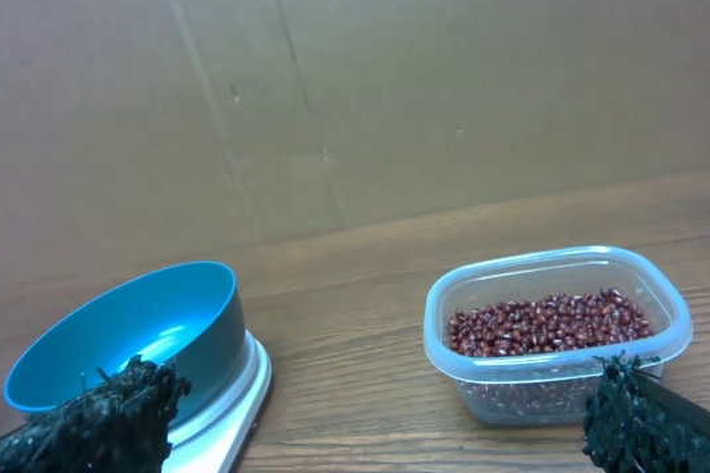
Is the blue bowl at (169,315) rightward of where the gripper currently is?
no
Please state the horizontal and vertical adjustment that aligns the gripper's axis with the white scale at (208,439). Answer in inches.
left by 5.2 inches / down by 7.7 inches
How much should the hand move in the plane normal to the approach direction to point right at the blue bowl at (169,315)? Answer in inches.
left by 8.3 inches / down by 6.7 inches
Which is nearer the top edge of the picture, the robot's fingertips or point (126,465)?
the robot's fingertips
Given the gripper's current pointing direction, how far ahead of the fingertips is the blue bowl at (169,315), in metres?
0.264 metres
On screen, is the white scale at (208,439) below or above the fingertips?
below
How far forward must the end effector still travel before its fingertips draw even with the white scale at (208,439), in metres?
0.148 metres
